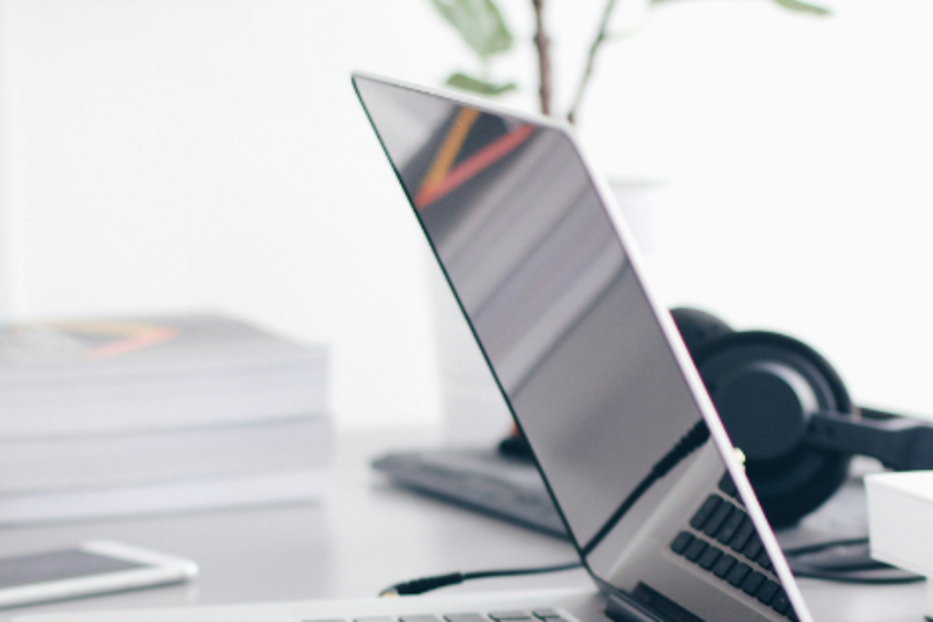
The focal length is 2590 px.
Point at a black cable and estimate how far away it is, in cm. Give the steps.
Pixel: (468, 577)
Edge pixels: (380, 593), (580, 563)
Size in pixels = √((580 - 380)² + (593 - 563)²) = 202 px
True size ≈ 8.8 cm
Distance = focal length × true size / size in pixels = 2590 × 8.8 / 202 = 112.8 cm
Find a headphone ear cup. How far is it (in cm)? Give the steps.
Pixel: (776, 417)
Edge pixels: (744, 333), (812, 511)
Size in pixels = √((812 - 744)² + (511 - 333)²) = 191 px
True size ≈ 9.0 cm
Distance = focal length × true size / size in pixels = 2590 × 9.0 / 191 = 122.0 cm
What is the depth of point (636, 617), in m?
1.018
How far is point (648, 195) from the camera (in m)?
1.458
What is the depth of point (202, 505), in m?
1.373
